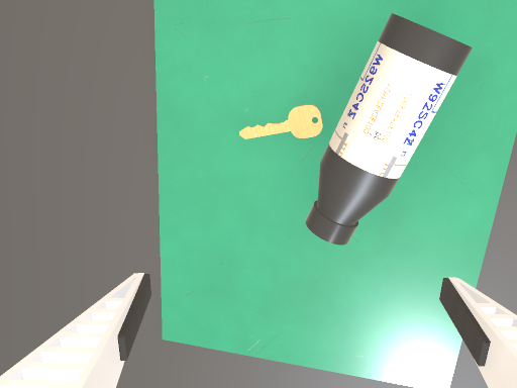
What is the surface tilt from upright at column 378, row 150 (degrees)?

86°

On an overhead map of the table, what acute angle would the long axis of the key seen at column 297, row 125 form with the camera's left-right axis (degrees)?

13°

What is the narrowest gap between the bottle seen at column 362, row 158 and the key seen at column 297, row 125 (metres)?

0.013 metres

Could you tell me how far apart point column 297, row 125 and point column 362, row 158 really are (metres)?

0.059 metres

